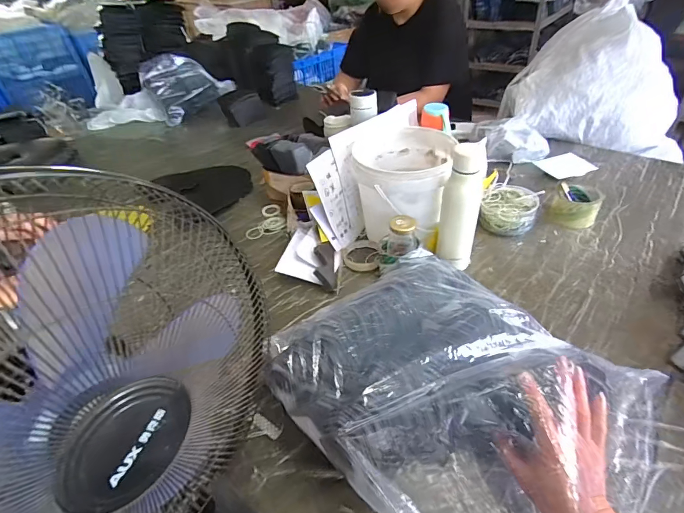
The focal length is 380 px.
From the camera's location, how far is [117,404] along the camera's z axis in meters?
0.306

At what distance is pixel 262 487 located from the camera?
0.467m

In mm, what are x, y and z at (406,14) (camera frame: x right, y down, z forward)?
(215, -768, 1218)

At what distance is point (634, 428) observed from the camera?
0.447m

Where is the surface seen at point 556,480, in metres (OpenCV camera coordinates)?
(0.211, 0.219, 0.342)

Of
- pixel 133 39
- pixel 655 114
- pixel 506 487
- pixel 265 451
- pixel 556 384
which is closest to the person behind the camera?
pixel 556 384

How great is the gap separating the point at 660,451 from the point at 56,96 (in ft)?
6.371

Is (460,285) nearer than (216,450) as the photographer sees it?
No

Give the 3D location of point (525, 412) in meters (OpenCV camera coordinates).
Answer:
(0.191, 0.161, 0.367)

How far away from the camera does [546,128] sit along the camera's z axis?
3.441 ft

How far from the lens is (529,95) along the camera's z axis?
3.435 ft

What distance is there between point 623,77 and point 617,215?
40.4 cm

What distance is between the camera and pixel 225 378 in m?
0.400

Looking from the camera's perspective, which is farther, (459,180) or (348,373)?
(459,180)

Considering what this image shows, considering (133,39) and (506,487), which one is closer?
(506,487)

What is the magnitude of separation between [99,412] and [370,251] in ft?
1.864

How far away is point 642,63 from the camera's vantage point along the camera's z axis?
901 mm

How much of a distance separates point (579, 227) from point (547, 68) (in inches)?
20.63

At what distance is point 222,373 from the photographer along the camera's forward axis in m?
0.395

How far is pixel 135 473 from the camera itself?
1.053 ft

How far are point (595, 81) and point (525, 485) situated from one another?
102.5 cm

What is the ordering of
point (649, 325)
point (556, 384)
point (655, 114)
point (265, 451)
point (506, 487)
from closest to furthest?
point (556, 384)
point (506, 487)
point (265, 451)
point (649, 325)
point (655, 114)

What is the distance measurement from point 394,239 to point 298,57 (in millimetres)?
1574
